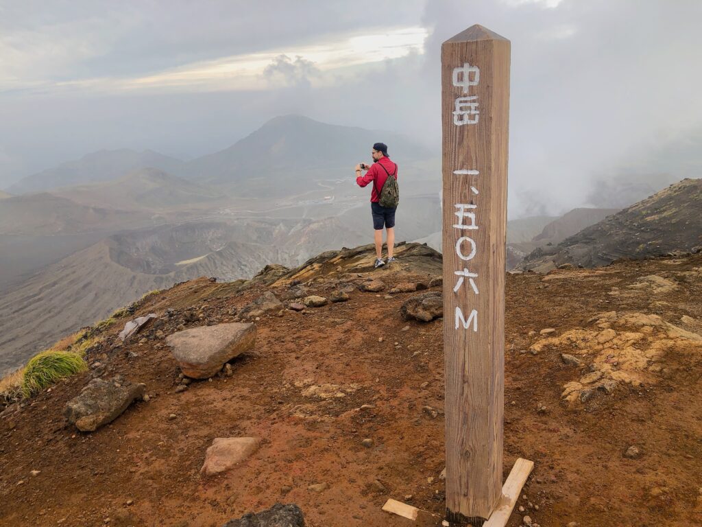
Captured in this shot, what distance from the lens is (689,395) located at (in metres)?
4.22

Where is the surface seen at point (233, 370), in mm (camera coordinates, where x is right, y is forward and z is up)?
(-1576, 6426, -1429)

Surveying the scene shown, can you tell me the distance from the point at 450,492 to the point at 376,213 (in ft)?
23.7

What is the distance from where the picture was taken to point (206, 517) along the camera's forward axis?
12.3ft

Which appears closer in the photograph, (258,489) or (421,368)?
(258,489)

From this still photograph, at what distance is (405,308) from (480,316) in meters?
4.63

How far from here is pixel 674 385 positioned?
4371 mm

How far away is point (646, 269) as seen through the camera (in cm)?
815

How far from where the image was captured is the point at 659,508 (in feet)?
10.1

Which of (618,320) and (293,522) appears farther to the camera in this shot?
(618,320)

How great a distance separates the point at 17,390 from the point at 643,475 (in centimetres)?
792

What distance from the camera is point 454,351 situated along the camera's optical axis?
292 centimetres

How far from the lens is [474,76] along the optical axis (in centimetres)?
251

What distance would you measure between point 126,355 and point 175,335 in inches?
63.7

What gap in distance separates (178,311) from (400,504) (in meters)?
7.71

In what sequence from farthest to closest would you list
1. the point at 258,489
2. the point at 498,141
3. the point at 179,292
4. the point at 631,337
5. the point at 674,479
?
1. the point at 179,292
2. the point at 631,337
3. the point at 258,489
4. the point at 674,479
5. the point at 498,141

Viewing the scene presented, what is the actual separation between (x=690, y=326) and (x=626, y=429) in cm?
220

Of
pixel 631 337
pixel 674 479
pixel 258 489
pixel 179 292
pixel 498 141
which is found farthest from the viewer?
pixel 179 292

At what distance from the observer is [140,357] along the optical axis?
729cm

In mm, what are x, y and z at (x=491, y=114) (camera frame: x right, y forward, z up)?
(732, 2502, 774)

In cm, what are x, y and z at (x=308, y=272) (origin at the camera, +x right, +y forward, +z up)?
(-115, 1309, -25)

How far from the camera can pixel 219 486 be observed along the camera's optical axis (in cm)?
411
